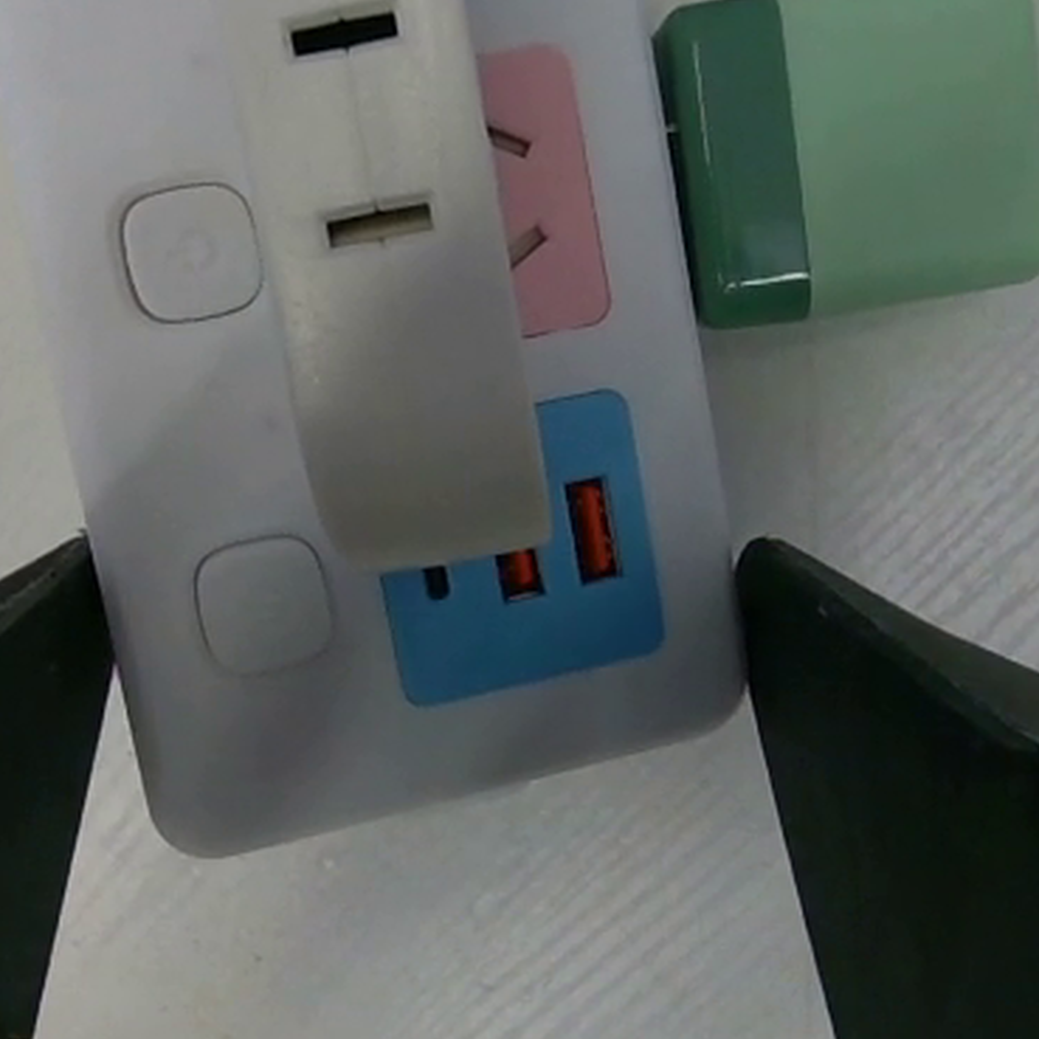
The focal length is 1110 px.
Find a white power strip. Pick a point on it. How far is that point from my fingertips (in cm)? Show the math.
Where the fingertips would meet: pixel (431, 570), depth ≈ 14.9 cm
White power strip: pixel (215, 136), depth ≈ 12.2 cm
Forward = object depth - fingertip depth = 12.2 - 14.9 = -2.7 cm
Right of the fingertips ≈ -2.4 cm
Down from the fingertips ≈ -5.1 cm
Distance = √(forward² + right² + down²) = √((-2.7)² + (-2.4)² + (-5.1)²) = 6.2 cm
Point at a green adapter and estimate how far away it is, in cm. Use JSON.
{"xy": [854, 122], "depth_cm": 13.2}
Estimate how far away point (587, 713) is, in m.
0.136
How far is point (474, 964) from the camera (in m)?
0.187
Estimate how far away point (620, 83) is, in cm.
12.9
